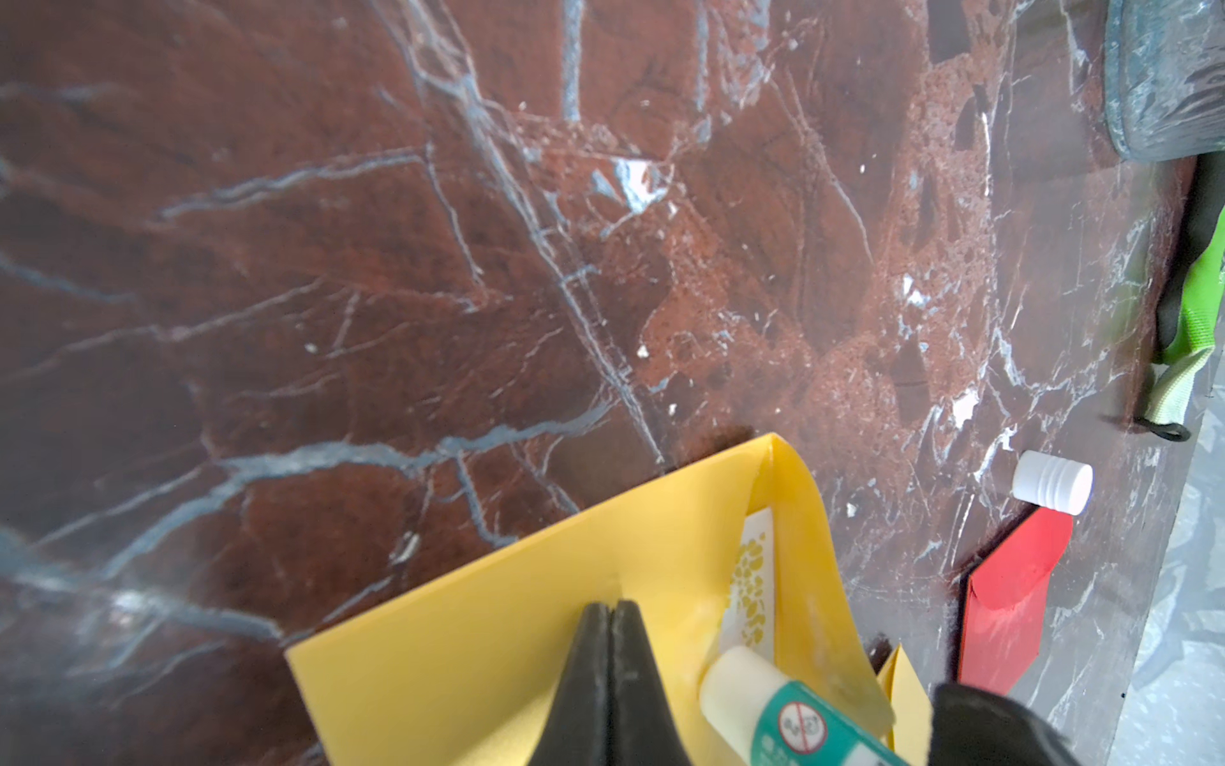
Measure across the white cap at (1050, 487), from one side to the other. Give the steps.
Real size ≈ 2.3 cm
Opposite edges: (1045, 507), (1059, 457)
Size in the image = sqrt((1059 - 1045)^2 + (507 - 457)^2) = 52 px
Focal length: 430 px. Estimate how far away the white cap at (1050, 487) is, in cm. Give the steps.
Distance = focal length * real size / size in the image = 430 * 2.3 / 52 = 19.0 cm
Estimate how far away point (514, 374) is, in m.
0.082
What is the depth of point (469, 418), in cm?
7.9
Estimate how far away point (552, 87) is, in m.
0.078
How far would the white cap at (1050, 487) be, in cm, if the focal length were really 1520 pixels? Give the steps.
Distance = focal length * real size / size in the image = 1520 * 2.3 / 52 = 67.2 cm
